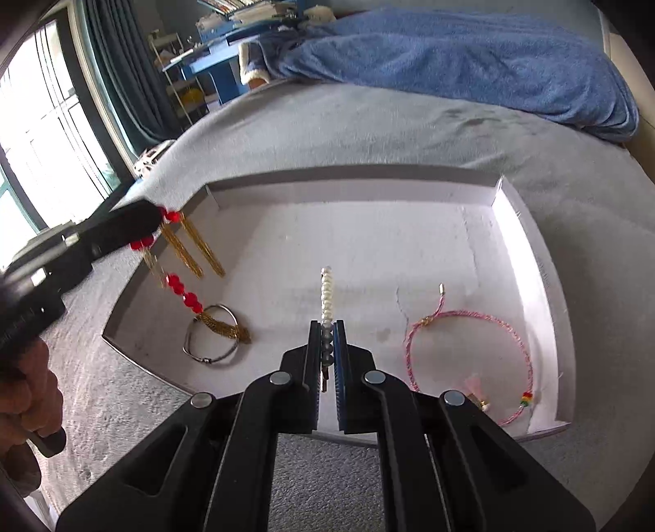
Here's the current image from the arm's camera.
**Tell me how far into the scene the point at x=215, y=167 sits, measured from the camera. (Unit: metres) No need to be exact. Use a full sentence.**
In camera coordinates, the point at x=215, y=167 has a depth of 0.35 metres.

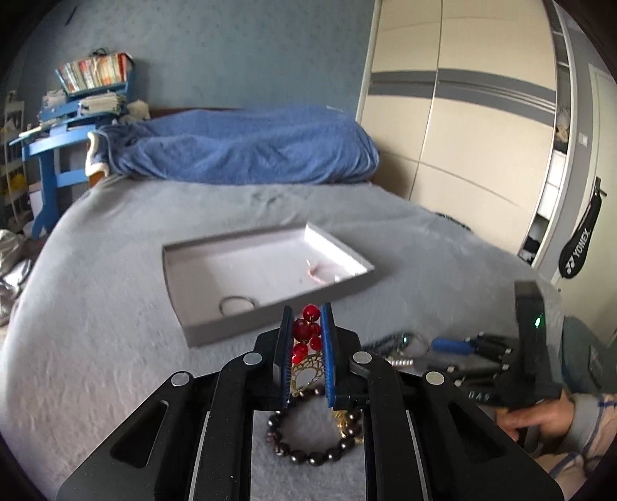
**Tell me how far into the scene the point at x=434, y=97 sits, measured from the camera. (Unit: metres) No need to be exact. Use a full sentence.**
In camera coordinates, the point at x=434, y=97 has a depth of 1.22 metres.

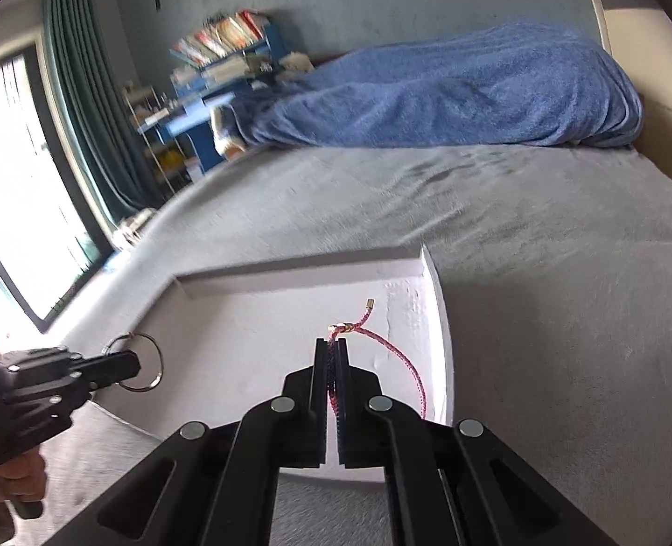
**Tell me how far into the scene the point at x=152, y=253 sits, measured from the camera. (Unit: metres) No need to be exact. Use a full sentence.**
In camera coordinates, the point at x=152, y=253 has a depth of 0.48 metres.

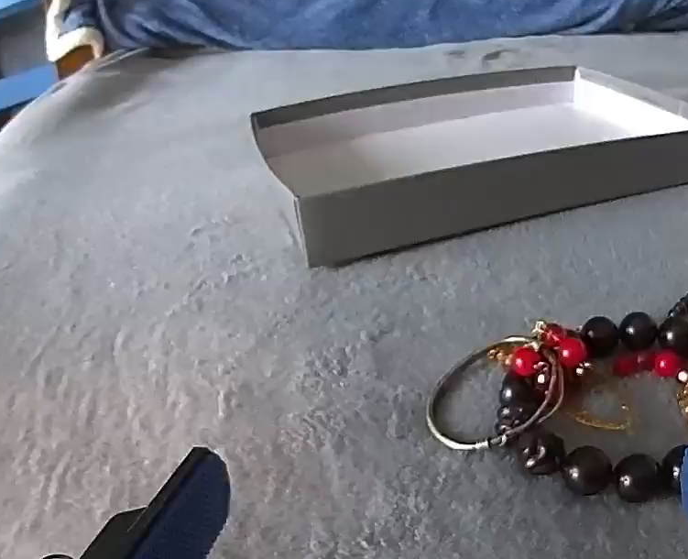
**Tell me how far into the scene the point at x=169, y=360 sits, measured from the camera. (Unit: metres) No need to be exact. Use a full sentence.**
In camera coordinates, the point at x=169, y=360 has a depth of 0.23 metres.

